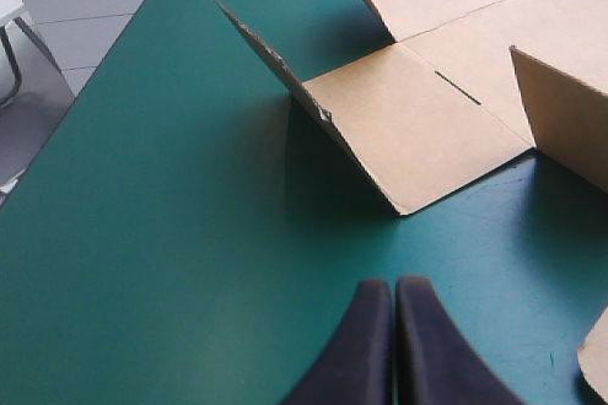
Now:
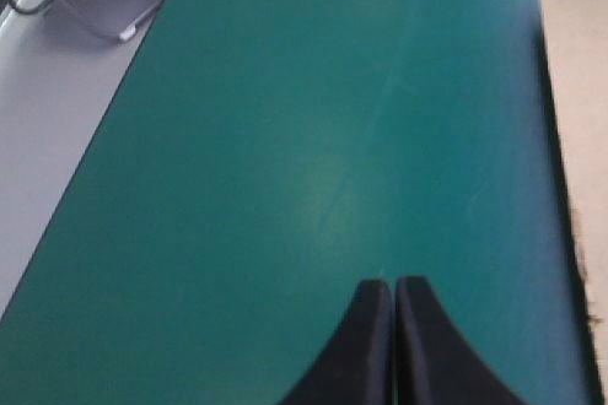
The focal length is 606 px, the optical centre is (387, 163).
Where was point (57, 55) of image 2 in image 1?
out of view
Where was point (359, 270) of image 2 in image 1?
[226, 372]
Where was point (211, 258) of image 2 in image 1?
[75, 373]
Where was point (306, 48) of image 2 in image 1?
[188, 173]
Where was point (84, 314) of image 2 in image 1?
out of view
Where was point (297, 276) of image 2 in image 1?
[164, 383]
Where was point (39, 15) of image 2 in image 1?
out of view
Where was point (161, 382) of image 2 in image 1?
out of view
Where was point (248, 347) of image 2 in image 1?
out of view
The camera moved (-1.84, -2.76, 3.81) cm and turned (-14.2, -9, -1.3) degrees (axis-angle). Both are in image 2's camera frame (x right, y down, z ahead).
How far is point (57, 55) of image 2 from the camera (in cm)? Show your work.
Match in image 1: out of view, so can't triangulate
Estimated depth ≈ 173.5 cm
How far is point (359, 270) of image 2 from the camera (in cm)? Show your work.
Match in image 1: (226, 372)
Lens distortion: small
Without the rotation = (226, 372) rotated by (14.2, 9, 1.3) degrees = (328, 208)
Disparity in y = 208 − 270 = -62 px
Pixels from centre = 208 − 163 = 45 px
Depth = (focal length × move down − pixels from centre × move ahead) ÷ disparity = (606 × (-2.76) − 45 × 3.81) ÷ (-62) = (-1672.56 − 171.45) ÷ (-62) = -1844.01 ÷ (-62) = 29.7 cm
